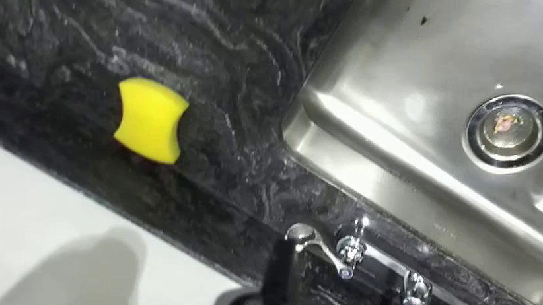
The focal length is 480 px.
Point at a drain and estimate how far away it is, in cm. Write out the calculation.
Pixel: (508, 127)
Edges: (509, 95), (509, 168)
Span in the image = 168 − 95 = 73 px
True span ≈ 10.5 cm
Depth = focal length × true span / span in the image = 480 × 10.5 / 73 = 69.0 cm
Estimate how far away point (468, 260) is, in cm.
64.7
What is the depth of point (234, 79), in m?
0.54
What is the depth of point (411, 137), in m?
0.68
